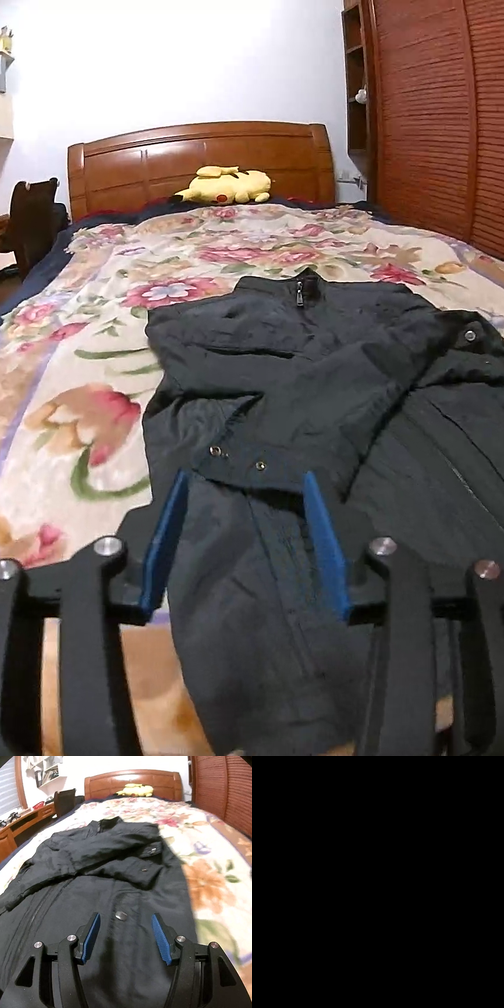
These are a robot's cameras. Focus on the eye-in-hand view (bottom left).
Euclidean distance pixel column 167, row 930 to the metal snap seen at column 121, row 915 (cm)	9.1
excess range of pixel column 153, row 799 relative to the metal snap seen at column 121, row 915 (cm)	99.3
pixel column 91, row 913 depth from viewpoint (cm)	17.1
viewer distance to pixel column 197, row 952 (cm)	6.1
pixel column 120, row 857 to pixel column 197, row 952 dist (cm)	23.6
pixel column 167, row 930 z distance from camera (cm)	8.6
